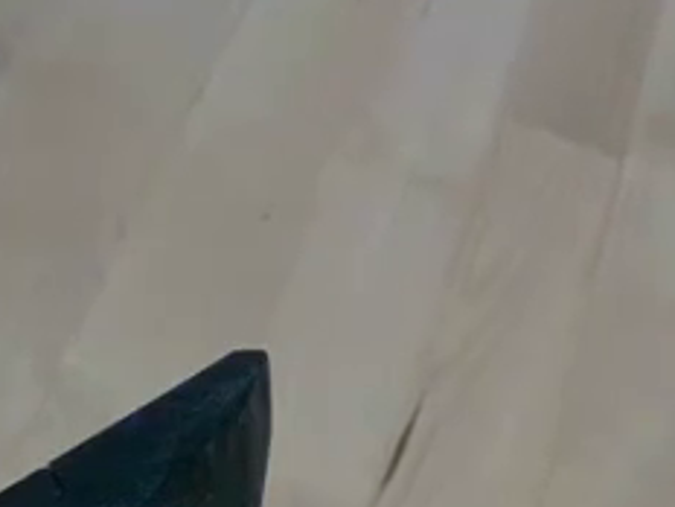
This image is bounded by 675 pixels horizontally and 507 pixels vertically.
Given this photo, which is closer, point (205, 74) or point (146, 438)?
point (146, 438)

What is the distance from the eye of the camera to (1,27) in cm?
31.5

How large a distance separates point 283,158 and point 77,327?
84 millimetres

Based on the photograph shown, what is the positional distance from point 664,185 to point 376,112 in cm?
10.5

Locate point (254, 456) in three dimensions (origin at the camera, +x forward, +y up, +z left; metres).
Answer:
(0.099, -0.021, 0.008)

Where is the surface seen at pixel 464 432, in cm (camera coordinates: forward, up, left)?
(28.1, -5.3, -3.8)

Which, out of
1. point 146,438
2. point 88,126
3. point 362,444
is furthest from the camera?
point 88,126

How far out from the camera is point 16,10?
31.8 centimetres

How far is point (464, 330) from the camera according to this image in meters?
0.29

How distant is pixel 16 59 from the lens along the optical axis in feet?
1.02

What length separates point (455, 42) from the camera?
33.8cm

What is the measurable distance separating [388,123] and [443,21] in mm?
50

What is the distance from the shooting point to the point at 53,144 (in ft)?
0.99

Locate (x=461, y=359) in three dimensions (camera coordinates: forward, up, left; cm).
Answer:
(29.0, -3.3, -3.9)

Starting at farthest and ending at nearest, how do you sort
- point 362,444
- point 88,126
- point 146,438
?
point 88,126
point 362,444
point 146,438

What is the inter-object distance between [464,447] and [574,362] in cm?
4.6

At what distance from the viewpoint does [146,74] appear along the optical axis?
0.32m

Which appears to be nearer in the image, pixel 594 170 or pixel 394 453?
pixel 394 453

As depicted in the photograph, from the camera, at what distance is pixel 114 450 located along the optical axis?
3.15 inches

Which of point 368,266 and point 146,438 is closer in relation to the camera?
point 146,438

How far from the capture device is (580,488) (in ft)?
0.92

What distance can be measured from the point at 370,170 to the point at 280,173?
0.03m

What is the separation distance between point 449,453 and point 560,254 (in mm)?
78
